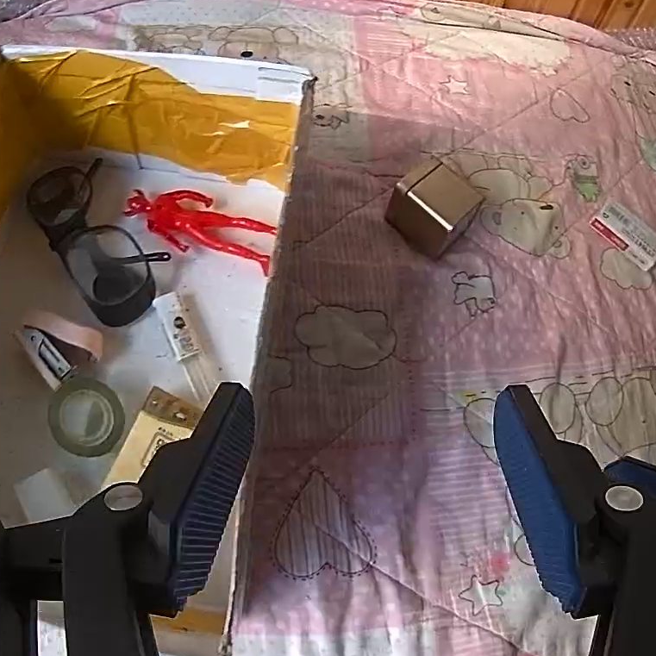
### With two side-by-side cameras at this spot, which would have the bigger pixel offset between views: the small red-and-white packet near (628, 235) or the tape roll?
the tape roll

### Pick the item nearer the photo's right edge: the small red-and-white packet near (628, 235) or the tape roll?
the small red-and-white packet

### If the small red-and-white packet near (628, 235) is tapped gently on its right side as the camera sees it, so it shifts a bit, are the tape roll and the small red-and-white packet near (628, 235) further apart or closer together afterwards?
closer together

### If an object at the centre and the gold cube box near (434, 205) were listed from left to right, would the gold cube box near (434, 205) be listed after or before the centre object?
after

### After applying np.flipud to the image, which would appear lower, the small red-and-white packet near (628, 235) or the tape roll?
the small red-and-white packet

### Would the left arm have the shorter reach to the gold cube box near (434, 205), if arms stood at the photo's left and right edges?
no

